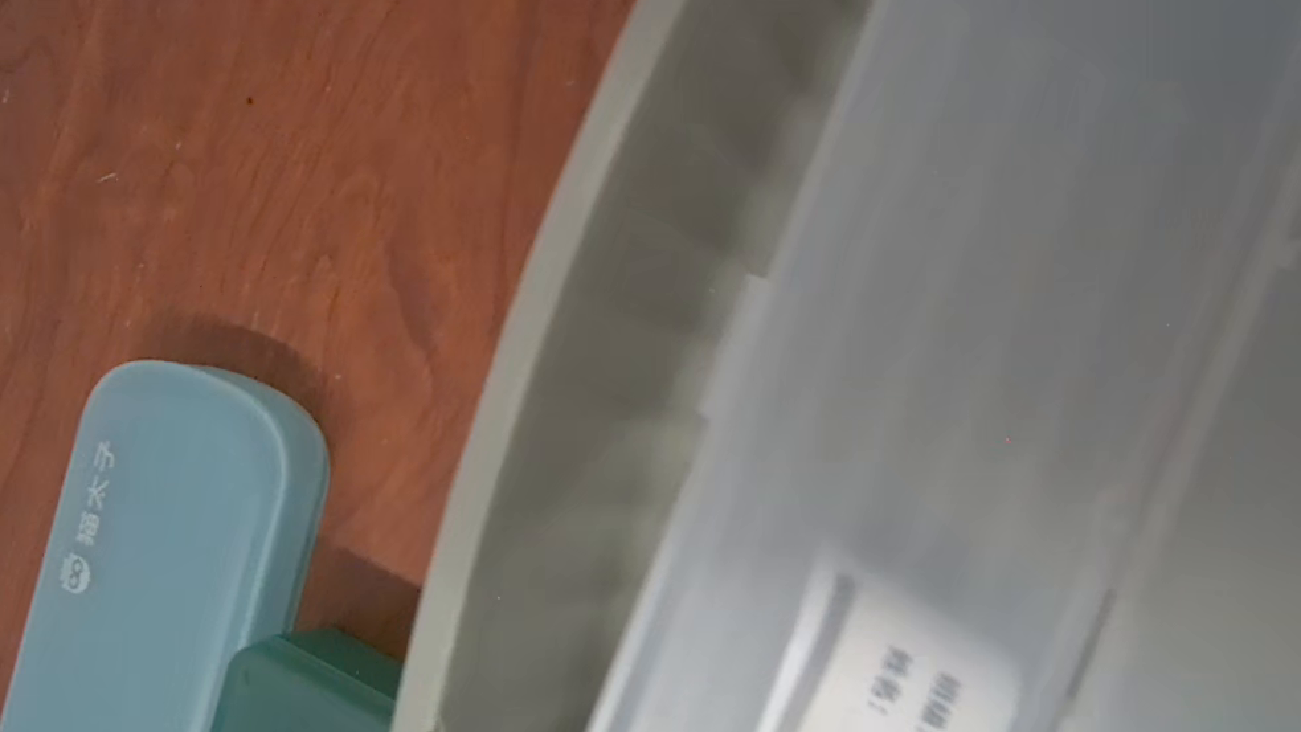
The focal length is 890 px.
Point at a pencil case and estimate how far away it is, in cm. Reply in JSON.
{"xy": [1029, 248], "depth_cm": 15.6}
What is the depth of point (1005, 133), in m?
0.159
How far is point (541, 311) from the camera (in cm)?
16.3
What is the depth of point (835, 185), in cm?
16.5
